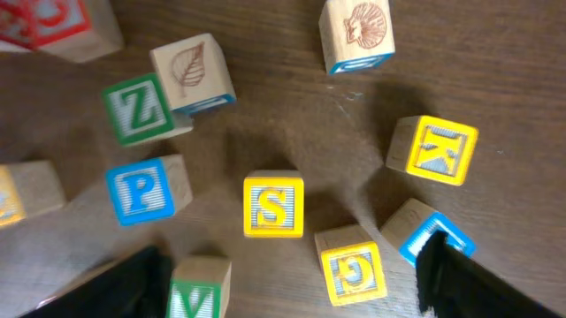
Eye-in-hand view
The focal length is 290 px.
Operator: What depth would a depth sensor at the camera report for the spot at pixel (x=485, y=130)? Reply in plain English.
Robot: 7.1 inches from the camera.
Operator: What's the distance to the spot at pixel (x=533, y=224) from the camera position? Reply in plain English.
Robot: Roughly 7.2 inches from the viewpoint.
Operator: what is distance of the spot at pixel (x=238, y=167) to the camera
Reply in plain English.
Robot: Approximately 7.1 inches.
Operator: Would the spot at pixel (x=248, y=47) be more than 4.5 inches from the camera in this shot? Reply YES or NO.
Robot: YES.
